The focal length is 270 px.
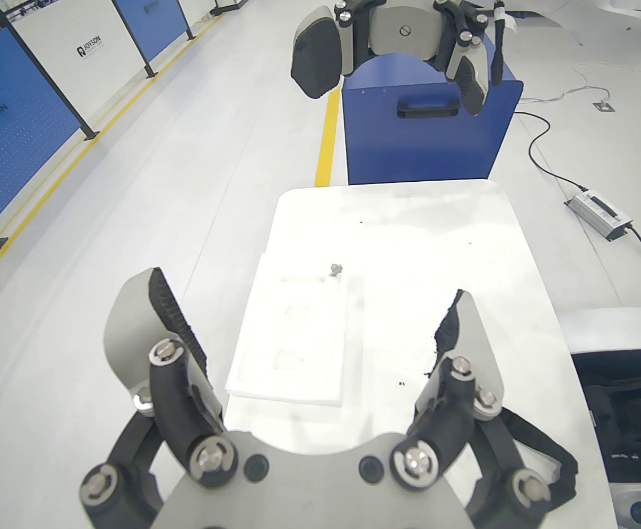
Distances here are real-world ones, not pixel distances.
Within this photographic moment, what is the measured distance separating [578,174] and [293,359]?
1.97 meters

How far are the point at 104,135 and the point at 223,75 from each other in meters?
1.43

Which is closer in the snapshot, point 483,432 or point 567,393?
point 483,432

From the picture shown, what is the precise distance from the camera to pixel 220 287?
4.547 ft

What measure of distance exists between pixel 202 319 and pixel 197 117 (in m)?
2.15

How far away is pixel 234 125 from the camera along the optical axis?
7.653 ft

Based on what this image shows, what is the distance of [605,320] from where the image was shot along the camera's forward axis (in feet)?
2.35

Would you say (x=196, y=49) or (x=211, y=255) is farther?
(x=196, y=49)

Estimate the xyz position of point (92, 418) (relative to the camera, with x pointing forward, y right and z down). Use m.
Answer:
(1.078, -1.006, 0.675)

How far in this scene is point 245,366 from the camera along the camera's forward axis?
47.2cm

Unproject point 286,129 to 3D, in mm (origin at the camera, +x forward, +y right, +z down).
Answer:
(2169, -270, -1067)

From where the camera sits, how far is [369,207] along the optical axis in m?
0.72

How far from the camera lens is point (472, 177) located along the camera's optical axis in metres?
0.79

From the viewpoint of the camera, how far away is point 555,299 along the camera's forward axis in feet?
3.68

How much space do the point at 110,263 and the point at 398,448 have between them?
2030 millimetres

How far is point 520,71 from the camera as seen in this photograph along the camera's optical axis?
2231mm

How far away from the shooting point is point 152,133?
2516mm

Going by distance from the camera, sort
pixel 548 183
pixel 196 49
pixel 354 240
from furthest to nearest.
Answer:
pixel 196 49 > pixel 548 183 > pixel 354 240

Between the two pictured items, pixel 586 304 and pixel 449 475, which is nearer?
pixel 449 475

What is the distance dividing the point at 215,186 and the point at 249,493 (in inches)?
80.44

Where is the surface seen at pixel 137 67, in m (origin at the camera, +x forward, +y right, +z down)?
(3.284, -2.289, -2.480)

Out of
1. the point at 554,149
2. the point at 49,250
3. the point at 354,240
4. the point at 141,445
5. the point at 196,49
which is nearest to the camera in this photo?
the point at 141,445

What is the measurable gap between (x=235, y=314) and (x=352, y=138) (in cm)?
93.3
